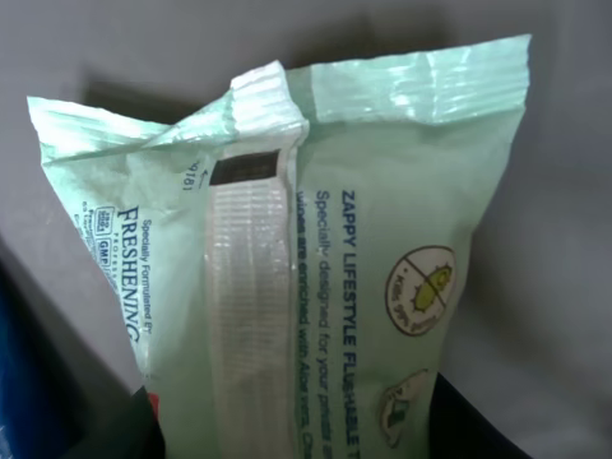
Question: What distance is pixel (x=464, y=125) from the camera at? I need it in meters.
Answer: Roughly 0.074 metres.

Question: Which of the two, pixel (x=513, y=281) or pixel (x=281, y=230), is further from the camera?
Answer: Pixel (x=513, y=281).

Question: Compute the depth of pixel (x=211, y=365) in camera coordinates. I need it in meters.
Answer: Roughly 0.063 metres.

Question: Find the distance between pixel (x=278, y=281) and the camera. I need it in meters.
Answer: Roughly 0.062 metres.

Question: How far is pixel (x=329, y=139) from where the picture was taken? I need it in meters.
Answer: Roughly 0.072 metres.

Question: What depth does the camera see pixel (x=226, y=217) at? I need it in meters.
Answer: Roughly 0.065 metres.

